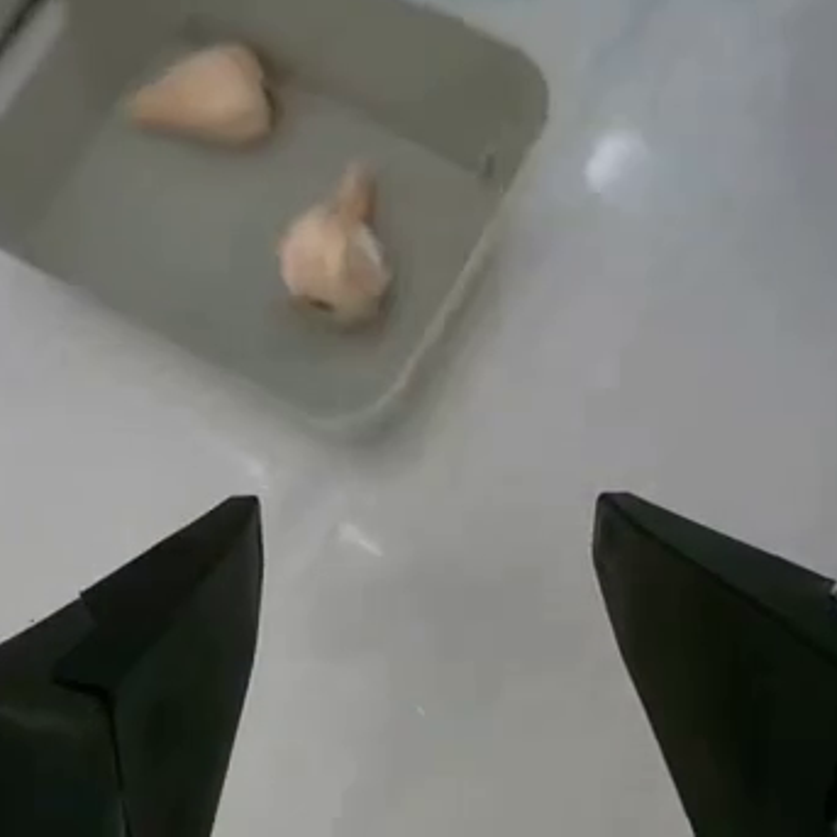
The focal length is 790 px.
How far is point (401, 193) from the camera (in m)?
0.33
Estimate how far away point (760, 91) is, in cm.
32.0
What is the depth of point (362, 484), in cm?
30.5
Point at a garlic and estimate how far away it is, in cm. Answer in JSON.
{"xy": [203, 103], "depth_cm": 31.0}
